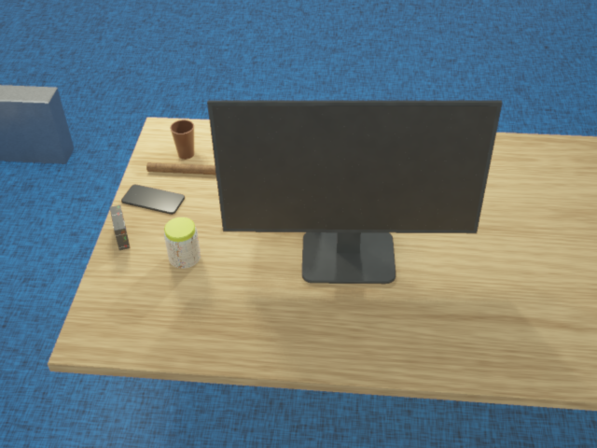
The actual distance between the box at (119, 228) and the point at (434, 88) is close to 2.28 metres.
The camera depth at the point at (159, 70) is 3.89 metres.
The direct distance between the jar at (182, 243) and the cup at (184, 138) works out to 0.41 metres.
The camera is separated from the cup at (184, 138) by 2.08 metres.
Along the camera's viewing axis, the box at (119, 228) is 1.84 metres out.
The depth of the monitor at (352, 175) is 1.67 metres.
The distance from the monitor at (352, 175) to the point at (297, 129) is 0.17 metres.
The segment joining the point at (159, 70) and the point at (147, 141) has a length of 1.80 metres.
